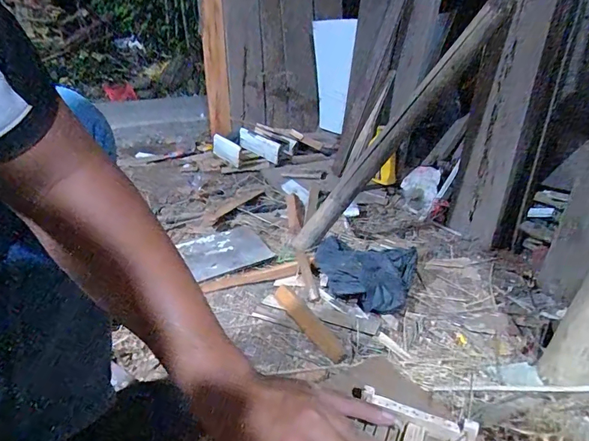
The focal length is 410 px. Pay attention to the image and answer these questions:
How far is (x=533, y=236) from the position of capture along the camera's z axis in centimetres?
106.5

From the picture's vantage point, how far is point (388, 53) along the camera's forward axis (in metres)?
1.675

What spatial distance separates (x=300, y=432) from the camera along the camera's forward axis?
30.4cm

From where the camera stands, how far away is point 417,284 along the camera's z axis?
0.940 metres

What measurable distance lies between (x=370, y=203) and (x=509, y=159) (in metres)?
0.440

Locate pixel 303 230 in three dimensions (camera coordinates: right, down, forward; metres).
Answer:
(0.025, 0.028, 1.092)

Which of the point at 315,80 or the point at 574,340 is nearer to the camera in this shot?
the point at 574,340

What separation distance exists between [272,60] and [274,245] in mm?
1210

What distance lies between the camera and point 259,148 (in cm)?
185.2

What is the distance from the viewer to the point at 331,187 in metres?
1.453

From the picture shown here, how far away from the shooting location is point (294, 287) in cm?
94.5

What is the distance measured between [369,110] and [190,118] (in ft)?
3.959

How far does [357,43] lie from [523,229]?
3.677 feet

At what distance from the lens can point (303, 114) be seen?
2.208 meters

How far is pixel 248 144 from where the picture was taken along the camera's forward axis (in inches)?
73.64

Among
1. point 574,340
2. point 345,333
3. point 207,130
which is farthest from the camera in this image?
point 207,130

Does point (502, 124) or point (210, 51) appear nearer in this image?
point (502, 124)

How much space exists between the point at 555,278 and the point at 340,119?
137.9cm

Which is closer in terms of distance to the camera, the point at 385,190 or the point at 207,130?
the point at 385,190

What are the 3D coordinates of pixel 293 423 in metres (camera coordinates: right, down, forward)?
(-0.001, 0.152, 0.308)

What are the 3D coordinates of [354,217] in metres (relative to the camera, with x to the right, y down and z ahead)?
(0.181, -0.010, 1.249)

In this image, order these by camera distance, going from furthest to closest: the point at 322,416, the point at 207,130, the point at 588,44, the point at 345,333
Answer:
the point at 207,130 > the point at 588,44 > the point at 345,333 > the point at 322,416

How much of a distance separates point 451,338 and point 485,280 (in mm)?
248
